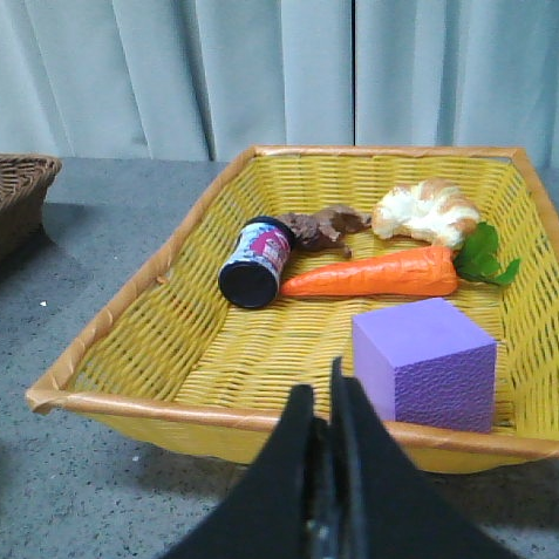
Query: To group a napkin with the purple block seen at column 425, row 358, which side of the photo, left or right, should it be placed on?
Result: right
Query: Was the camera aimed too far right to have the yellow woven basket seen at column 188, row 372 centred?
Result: yes
